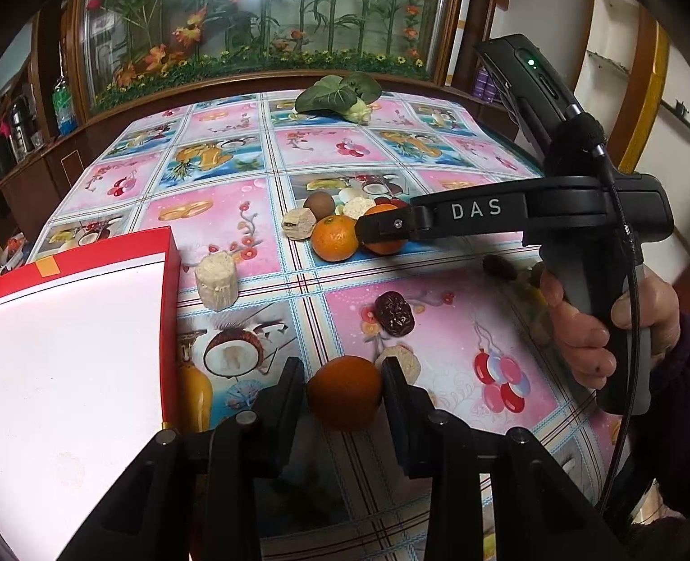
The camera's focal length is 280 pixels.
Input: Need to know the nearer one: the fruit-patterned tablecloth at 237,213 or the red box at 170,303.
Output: the red box
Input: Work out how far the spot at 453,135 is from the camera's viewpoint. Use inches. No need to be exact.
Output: That's 17 inches.
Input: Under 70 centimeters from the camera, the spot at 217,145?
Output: Yes
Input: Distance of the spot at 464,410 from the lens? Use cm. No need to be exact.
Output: Estimated at 13 centimeters.
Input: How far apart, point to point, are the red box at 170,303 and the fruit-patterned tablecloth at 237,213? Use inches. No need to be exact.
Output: Best guess: 4 inches.
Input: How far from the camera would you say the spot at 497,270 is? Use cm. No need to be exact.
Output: It's roughly 20 centimeters from the lens.
